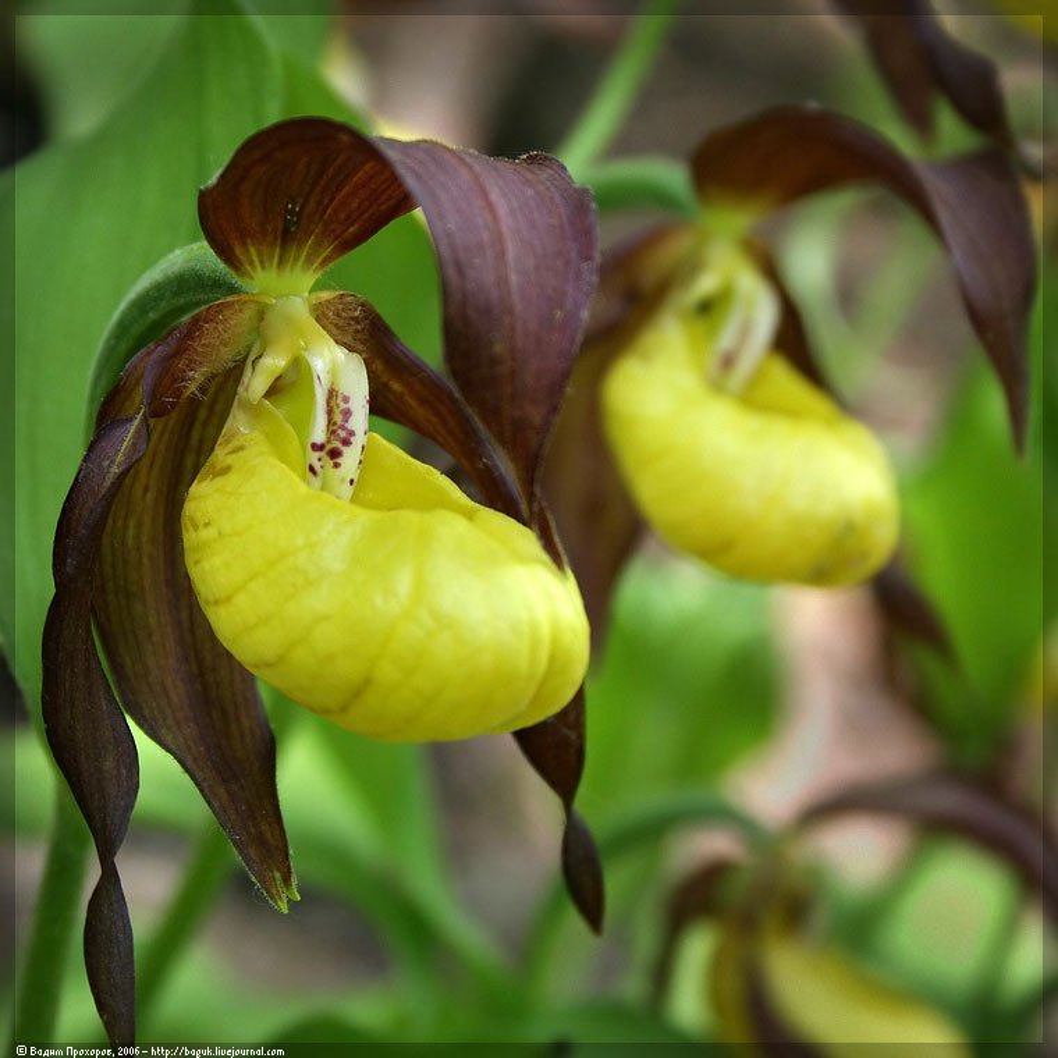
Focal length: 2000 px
Width of the yellow pouch of orchid near (377,590) please. Use cm. Use a full sentence. -> The true width of the yellow pouch of orchid near (377,590) is 1.9 centimetres.
how far between the twisted brown petal near (149,636) and the brown-purple lateral petal near (92,716)
Use cm. Use a full sentence. -> The Euclidean distance from the twisted brown petal near (149,636) to the brown-purple lateral petal near (92,716) measures 1.2 centimetres.
The twisted brown petal near (149,636) — depth? Use cm. Use a full sentence. -> The camera depth at the twisted brown petal near (149,636) is 16.0 centimetres.
